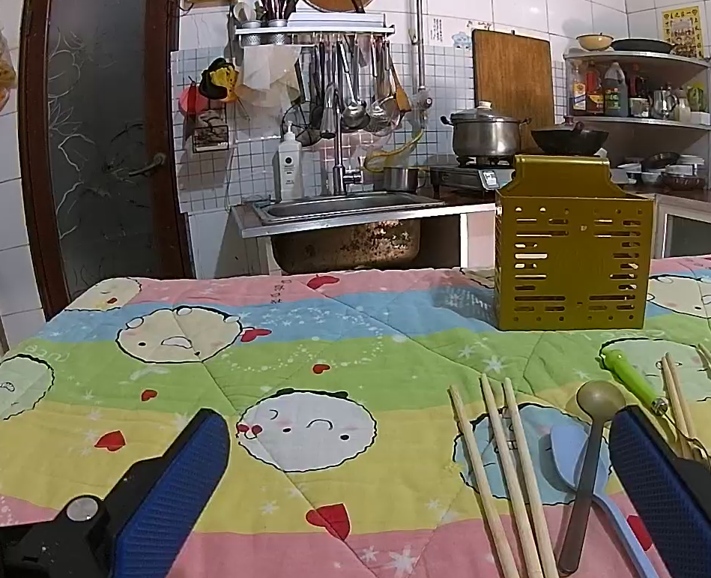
Camera-to-pixel 210,421 range? Approximately 10.1 centimetres
Could you estimate how far pixel 561,449 is from the camera? Approximately 24.5 centimetres
Now determine: pixel 322,84 or pixel 273,481, which is farther from the camera? Pixel 322,84
How distant is pixel 210,421 from pixel 616,361? Approximately 32.4 centimetres
